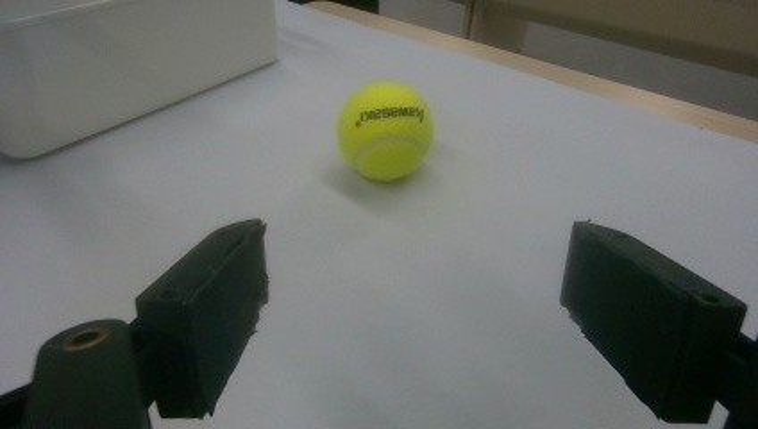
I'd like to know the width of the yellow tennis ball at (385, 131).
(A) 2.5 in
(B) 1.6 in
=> A
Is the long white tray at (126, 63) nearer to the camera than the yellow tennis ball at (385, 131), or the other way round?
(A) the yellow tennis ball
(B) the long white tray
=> A
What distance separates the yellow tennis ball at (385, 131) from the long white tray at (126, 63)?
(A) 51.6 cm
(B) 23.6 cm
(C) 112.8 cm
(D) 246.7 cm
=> B
